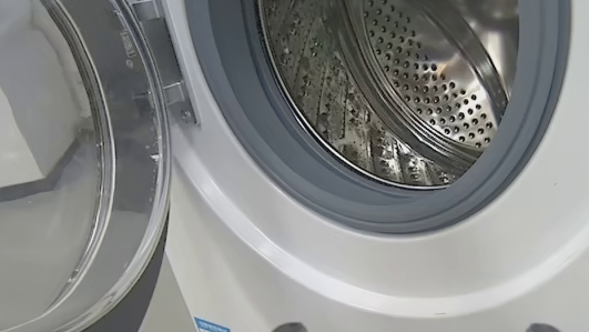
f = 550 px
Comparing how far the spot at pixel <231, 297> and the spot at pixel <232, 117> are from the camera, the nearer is the spot at pixel <232, 117>.
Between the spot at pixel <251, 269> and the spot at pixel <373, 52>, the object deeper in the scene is the spot at pixel <373, 52>.
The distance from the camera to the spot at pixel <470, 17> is 69.1 centimetres.
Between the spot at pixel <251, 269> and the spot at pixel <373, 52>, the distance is 36.0 centimetres.
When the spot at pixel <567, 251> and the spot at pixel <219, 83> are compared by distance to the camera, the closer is the spot at pixel <567, 251>.
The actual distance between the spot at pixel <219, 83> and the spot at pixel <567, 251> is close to 33.0 centimetres.
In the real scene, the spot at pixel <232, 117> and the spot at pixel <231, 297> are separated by 21.9 centimetres, point to point.
